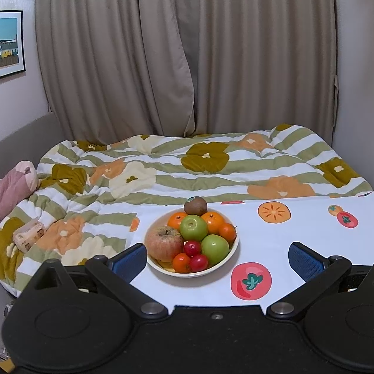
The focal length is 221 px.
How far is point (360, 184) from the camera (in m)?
0.838
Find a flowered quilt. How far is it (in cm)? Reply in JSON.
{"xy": [191, 173], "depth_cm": 107.6}
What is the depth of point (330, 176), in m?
0.980
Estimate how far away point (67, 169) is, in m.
1.051
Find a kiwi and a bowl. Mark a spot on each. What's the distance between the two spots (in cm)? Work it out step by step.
Kiwi: at (195, 206), depth ≈ 46.6 cm
Bowl: at (191, 272), depth ≈ 38.1 cm
Difference across the image ≈ 11.7 cm
Depth difference = 46.6 - 38.1 = 8.5 cm
Total distance = sqrt(difference across the image^2 + depth difference^2) = sqrt(11.7^2 + 8.5^2) = 14.5 cm
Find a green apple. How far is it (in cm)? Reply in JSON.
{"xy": [194, 228], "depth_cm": 40.2}
